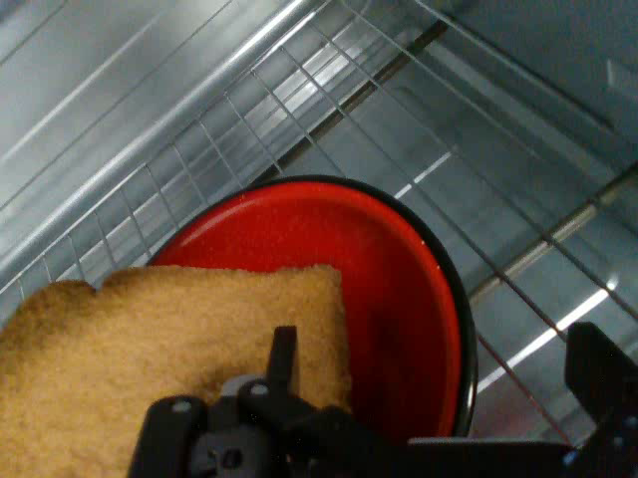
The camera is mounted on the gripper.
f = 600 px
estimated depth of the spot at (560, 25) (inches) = 8.8
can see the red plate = yes
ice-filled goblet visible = no
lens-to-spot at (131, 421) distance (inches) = 8.4
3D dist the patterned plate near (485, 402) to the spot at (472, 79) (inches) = not in the image
